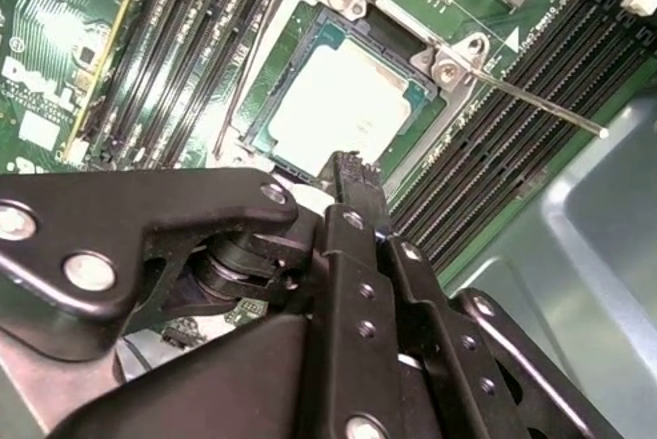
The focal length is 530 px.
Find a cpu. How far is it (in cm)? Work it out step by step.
Pixel: (339, 107)
Edge pixels: (302, 168), (377, 61)
Apparent size = √((377 − 302)² + (168 − 61)²) = 131 px
Physical size ≈ 4.8 cm
Distance = focal length × physical size ÷ apparent size = 530 × 4.8 ÷ 131 = 19.4 cm
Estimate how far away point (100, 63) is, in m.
0.19
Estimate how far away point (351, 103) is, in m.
0.19
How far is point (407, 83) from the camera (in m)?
0.19
